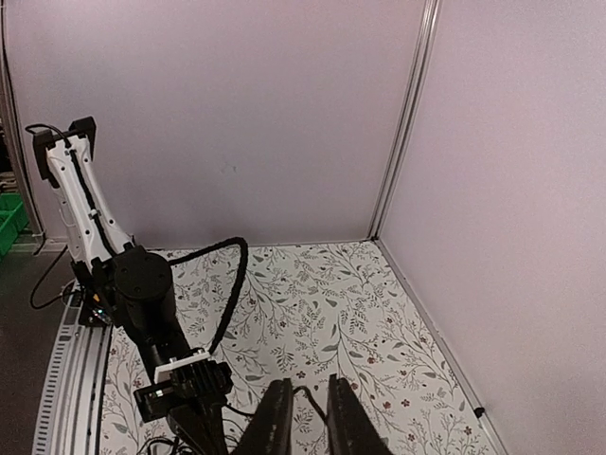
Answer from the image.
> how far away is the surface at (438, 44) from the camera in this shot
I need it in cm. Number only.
65.4
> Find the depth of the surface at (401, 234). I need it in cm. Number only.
88.7
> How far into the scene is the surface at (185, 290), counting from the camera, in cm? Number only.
70.4
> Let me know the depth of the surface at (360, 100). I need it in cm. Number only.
76.5
